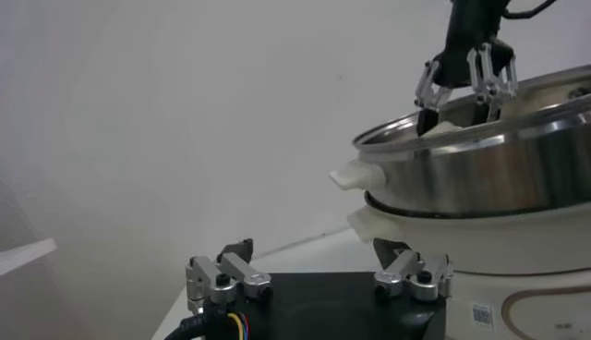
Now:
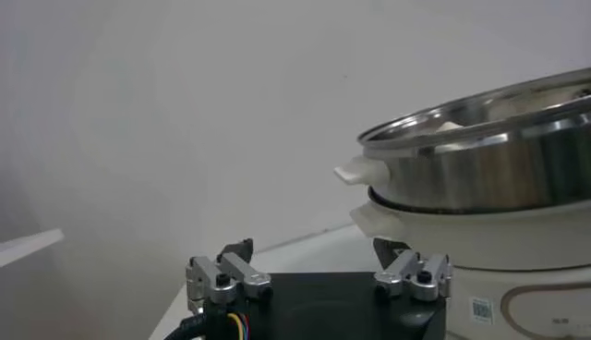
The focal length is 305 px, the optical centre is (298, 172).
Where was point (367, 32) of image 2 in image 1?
[362, 34]
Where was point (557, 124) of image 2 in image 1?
[554, 124]
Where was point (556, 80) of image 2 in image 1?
[552, 79]
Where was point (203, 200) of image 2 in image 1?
[199, 206]
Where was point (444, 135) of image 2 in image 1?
[439, 137]
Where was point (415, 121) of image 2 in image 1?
[410, 123]
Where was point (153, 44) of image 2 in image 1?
[146, 50]
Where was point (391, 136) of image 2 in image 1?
[387, 139]
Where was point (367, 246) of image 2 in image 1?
[367, 248]
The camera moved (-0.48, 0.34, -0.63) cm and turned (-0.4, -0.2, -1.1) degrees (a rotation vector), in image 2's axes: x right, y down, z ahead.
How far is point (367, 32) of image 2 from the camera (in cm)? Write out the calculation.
Same point in image 1: (362, 34)
Lens distortion: small
Corrected for the turn = (362, 34) rotated by (0.4, 0.2, 1.1) degrees = (366, 33)
Disparity in x = 366 - 367 = -1 px, too small to triangulate
Depth ≈ 63.5 cm
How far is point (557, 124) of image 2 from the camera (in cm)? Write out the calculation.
Same point in image 1: (554, 124)
Lens distortion: small
Corrected for the turn = (554, 124) rotated by (0.4, 0.2, 1.1) degrees = (557, 127)
Disparity in y = 127 - 124 = 3 px, too small to triangulate
Depth ≈ 21.3 cm
